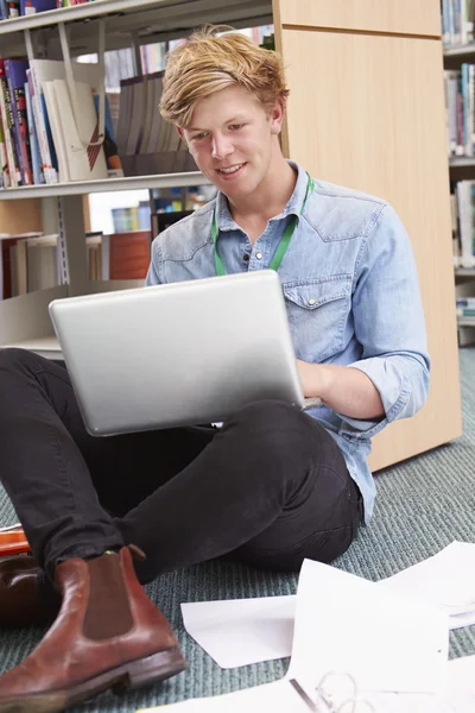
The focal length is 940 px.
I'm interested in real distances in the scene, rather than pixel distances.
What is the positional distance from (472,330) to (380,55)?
64.0 inches

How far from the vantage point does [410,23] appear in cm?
190

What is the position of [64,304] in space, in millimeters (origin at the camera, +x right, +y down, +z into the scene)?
(-185, -55, 1003)

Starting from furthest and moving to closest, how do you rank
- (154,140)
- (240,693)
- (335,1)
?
(154,140) > (335,1) > (240,693)

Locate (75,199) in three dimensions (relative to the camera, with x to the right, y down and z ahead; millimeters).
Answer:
(-427, -414, 2469)

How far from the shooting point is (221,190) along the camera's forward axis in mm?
1349

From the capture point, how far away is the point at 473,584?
119 cm

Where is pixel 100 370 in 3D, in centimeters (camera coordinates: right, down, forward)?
(-15, 1, 103)

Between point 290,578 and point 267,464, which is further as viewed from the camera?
point 290,578

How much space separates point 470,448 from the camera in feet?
6.58

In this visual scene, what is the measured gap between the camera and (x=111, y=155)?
2174 mm

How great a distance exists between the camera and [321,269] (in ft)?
4.34

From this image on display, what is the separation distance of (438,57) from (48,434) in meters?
1.28

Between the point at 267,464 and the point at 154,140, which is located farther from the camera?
the point at 154,140

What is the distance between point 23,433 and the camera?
112cm

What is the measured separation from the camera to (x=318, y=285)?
1.32 metres

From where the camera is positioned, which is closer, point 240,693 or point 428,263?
point 240,693

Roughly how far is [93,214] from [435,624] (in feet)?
9.96

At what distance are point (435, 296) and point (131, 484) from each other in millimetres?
909

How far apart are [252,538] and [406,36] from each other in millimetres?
1166

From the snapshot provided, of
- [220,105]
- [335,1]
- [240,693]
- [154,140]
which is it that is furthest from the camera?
[154,140]

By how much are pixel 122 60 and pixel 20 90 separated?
1.48 metres

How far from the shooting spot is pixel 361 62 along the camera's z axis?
1.79 meters
